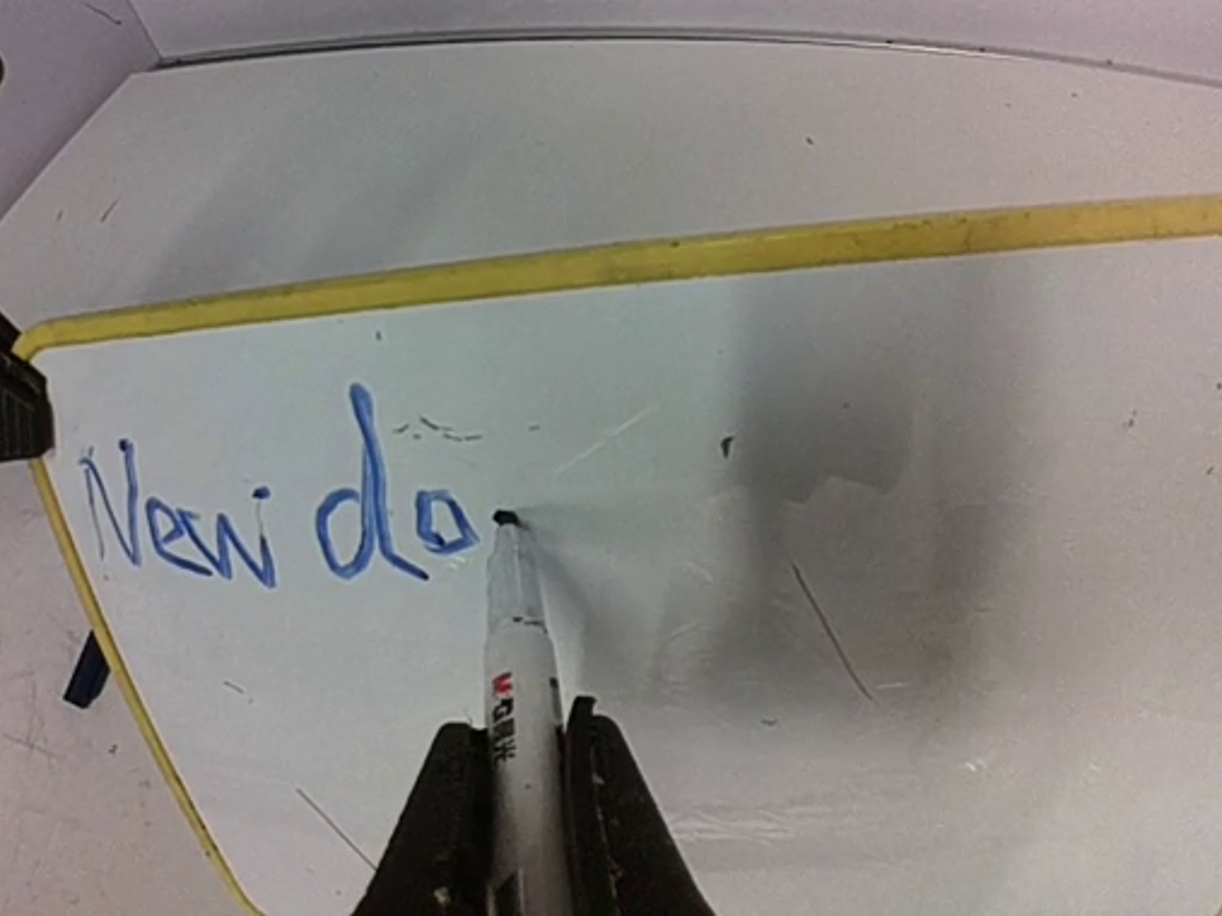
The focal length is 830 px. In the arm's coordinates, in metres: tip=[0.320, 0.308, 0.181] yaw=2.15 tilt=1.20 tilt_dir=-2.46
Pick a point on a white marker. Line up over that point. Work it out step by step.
White marker: pixel (531, 885)
Going straight down, the gripper lands at: (677, 874)
Offset right in the picture ≈ 0.005 m, ignoring height (the point only appears left of the landing spot because of the viewpoint)
Offset up in the picture ≈ -0.018 m
Picture right, in the arm's axes = (cos(yaw), sin(yaw)) = (cos(2.15), sin(2.15)) = (-0.547, 0.837)
Picture up, in the arm's axes = (-sin(yaw), cos(yaw)) = (-0.837, -0.547)
Move = offset right × picture right + offset up × picture up = 0.005 × (-0.547, 0.837) + (-0.018) × (-0.837, -0.547) = (0.012, 0.014) m
Goal = tip + move = (0.320, 0.308) + (0.012, 0.014) = (0.332, 0.322) m
Distance to move = √(0.012² + 0.014²) = 0.018 m
Lined up before moving (within 0.02 m)? 0.018 < 0.02, so yes
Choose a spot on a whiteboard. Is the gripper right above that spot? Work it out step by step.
Whiteboard: pixel (929, 560)
Going straight down, the gripper lands at: (677, 874)
Offset right in the picture ≈ 0.060 m
Offset up in the picture ≈ 0.032 m
Picture right, in the arm's axes = (cos(yaw), sin(yaw)) = (cos(2.15), sin(2.15)) = (-0.547, 0.837)
Picture up, in the arm's axes = (-sin(yaw), cos(yaw)) = (-0.837, -0.547)
Move = offset right × picture right + offset up × picture up = 0.060 × (-0.547, 0.837) + 0.032 × (-0.837, -0.547) = (-0.060, 0.033) m
Goal = tip + move = (0.320, 0.308) + (-0.060, 0.033) = (0.260, 0.341) m
Distance to move = √((-0.060)² + 0.033²) = 0.068 m
Lined up (within 0.02 m)? 0.068 ≥ 0.02, so no
